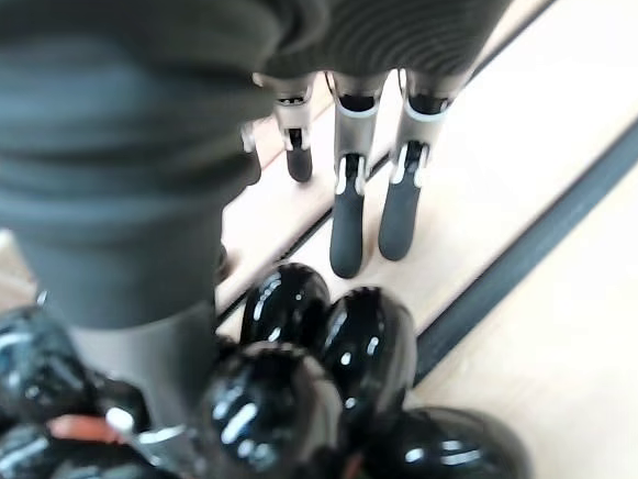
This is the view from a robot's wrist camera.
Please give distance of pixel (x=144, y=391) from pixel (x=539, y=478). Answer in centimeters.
The distance is about 14 cm.
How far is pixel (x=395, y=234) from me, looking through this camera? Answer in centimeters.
The camera is 15 cm from pixel (x=395, y=234).
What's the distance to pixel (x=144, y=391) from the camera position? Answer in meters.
Depth: 0.07 m.
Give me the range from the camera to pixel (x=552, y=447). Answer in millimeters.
126 mm or so.
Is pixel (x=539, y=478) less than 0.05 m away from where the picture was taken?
No
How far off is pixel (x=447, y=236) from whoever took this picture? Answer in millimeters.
About 162 mm.
